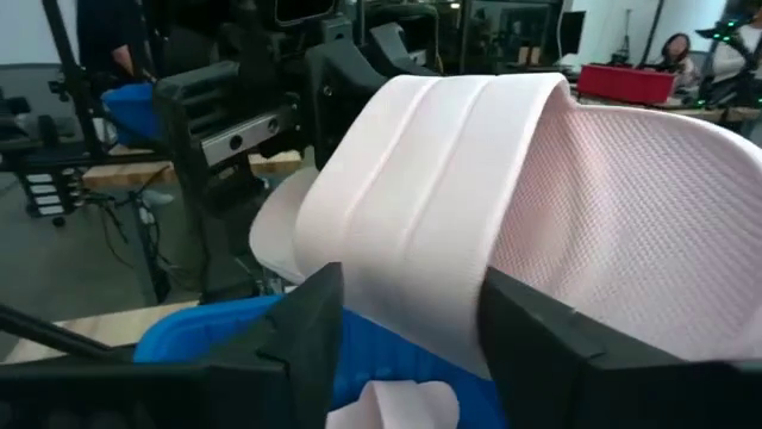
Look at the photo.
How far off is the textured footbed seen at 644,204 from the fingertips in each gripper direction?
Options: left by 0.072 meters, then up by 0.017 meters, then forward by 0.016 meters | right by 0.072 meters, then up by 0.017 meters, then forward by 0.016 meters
right by 0.072 meters, then up by 0.017 meters, then forward by 0.016 meters

